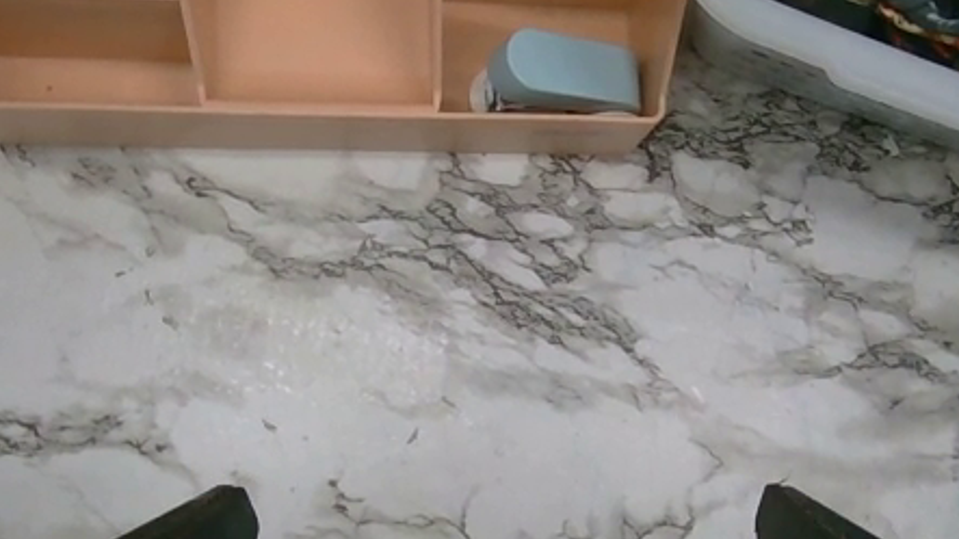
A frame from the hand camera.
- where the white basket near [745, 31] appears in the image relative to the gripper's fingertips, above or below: above
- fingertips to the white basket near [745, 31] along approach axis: 16 cm
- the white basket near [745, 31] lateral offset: right: 7 cm
